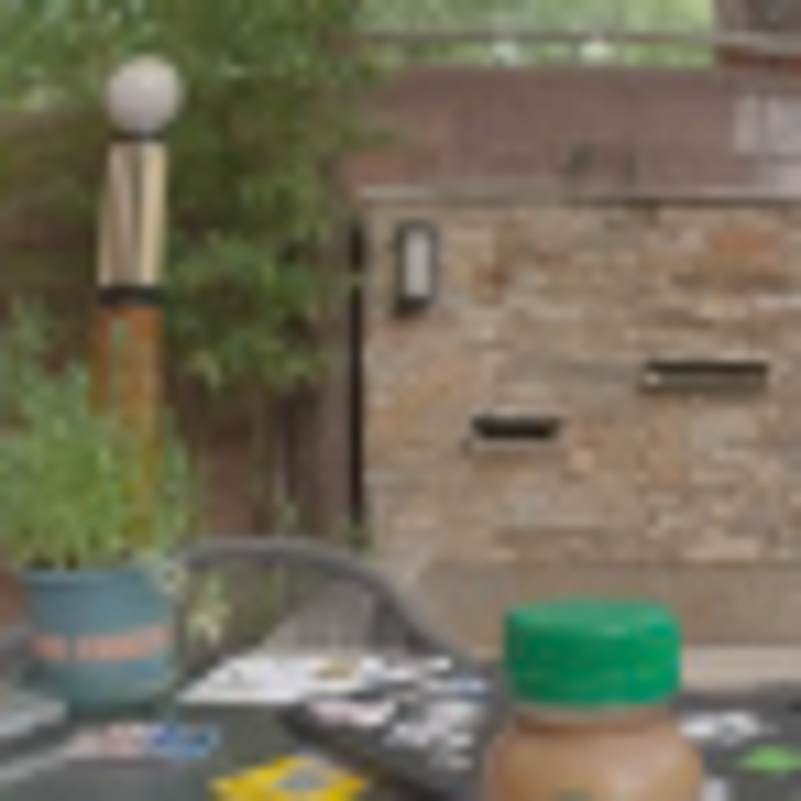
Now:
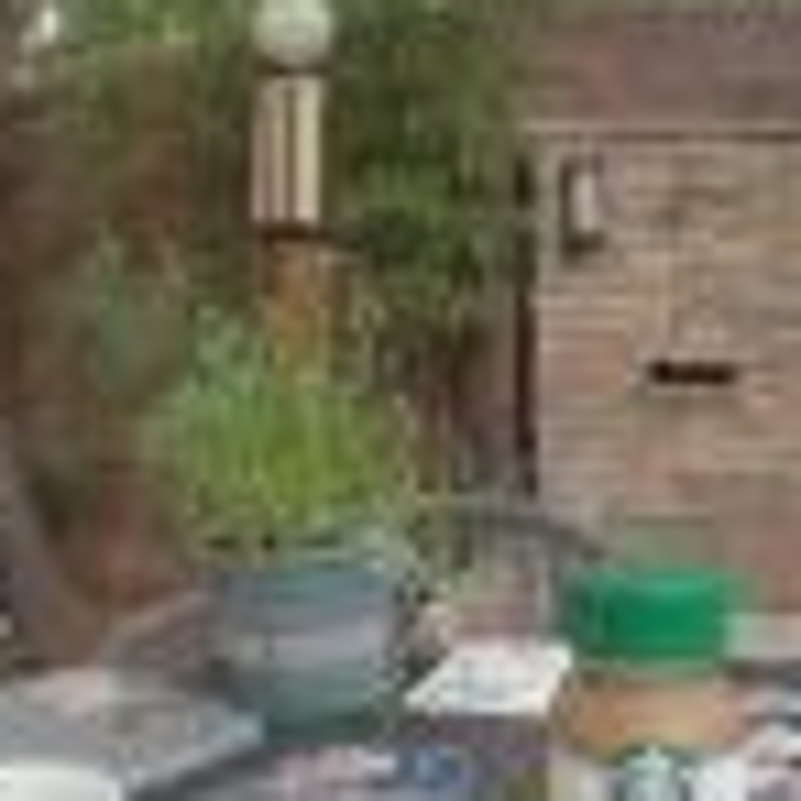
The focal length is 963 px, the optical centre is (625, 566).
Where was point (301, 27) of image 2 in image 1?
[149, 94]
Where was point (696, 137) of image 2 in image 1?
[523, 201]
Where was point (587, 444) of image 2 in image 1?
[414, 498]
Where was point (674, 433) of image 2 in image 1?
[499, 487]
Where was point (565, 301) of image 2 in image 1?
[394, 360]
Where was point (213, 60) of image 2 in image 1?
[71, 122]
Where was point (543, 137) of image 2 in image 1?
[377, 202]
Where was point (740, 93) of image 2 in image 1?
[568, 158]
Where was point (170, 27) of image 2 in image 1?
[35, 85]
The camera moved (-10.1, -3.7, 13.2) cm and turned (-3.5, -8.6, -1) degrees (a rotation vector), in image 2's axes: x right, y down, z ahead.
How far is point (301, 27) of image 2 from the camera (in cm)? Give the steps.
Same point in image 1: (149, 94)
Lens distortion: too large to triangulate
Depth by eye ≈ 216.9 cm
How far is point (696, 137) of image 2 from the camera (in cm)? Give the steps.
Same point in image 1: (523, 201)
Lens distortion: too large to triangulate
Depth by eye ≈ 313.8 cm
